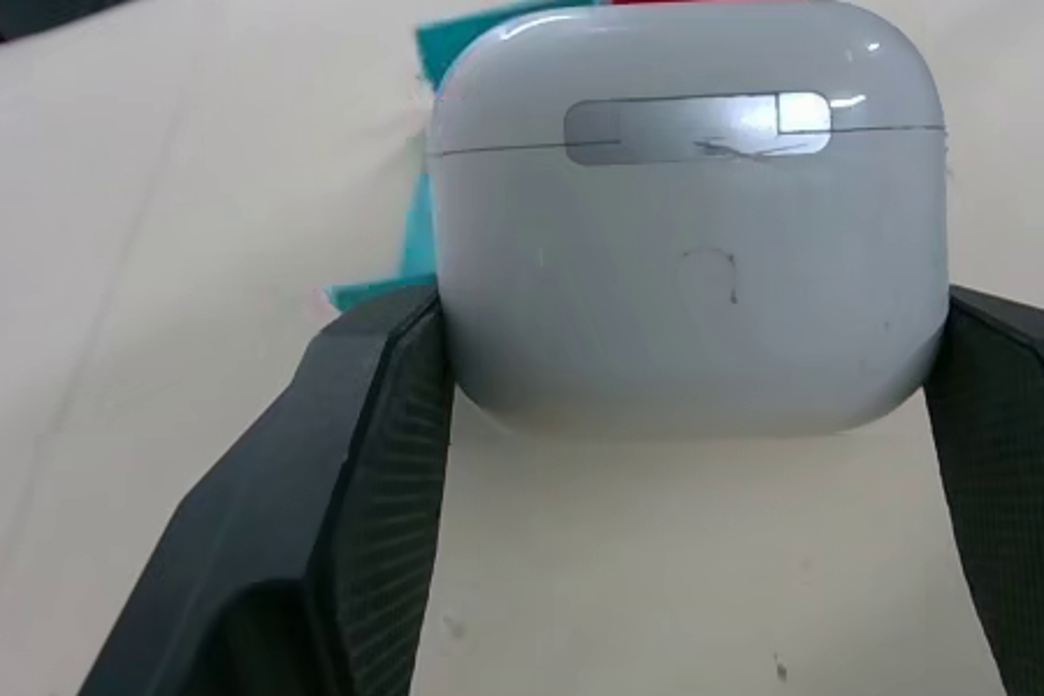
Prompt: Does a 100 millimetres opening suffice to grasp the white case at (685, 214) across its width?
(1) No (2) Yes
Response: 2

Prompt: Depth reading at the white case at (685, 214)?
(1) 179 millimetres (2) 126 millimetres (3) 88 millimetres (4) 256 millimetres
Response: 3

